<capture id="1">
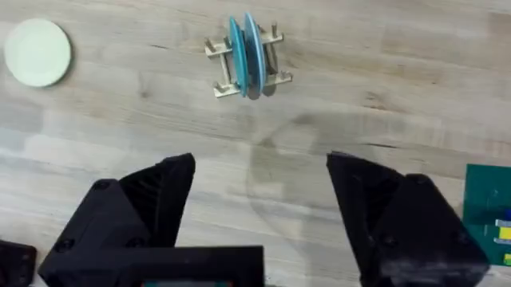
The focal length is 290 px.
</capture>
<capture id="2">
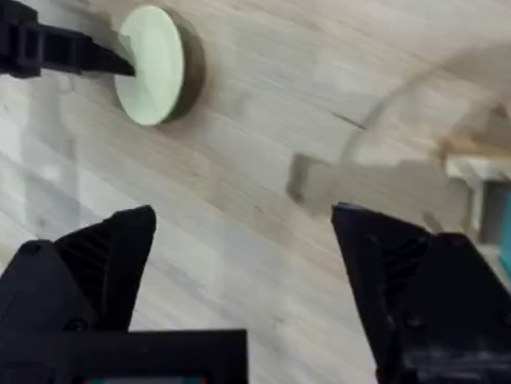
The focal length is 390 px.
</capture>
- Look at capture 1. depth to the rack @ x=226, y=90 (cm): 47.2
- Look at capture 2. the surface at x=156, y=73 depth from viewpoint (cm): 38.7
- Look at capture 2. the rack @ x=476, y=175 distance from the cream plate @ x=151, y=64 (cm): 30.8
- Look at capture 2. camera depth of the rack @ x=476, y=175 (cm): 29.3
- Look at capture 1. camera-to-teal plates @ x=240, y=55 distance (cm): 36.6
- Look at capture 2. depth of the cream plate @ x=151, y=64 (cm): 38.9
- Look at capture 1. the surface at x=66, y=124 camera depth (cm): 50.2
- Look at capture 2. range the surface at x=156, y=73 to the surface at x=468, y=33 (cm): 27.4
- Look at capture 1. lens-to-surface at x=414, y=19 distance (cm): 47.1
